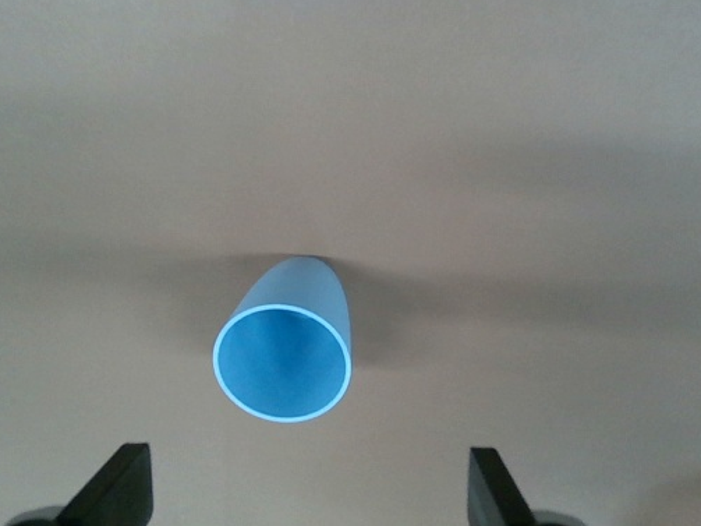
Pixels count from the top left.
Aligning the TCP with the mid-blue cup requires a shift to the left.
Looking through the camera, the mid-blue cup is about 38.3 centimetres away.
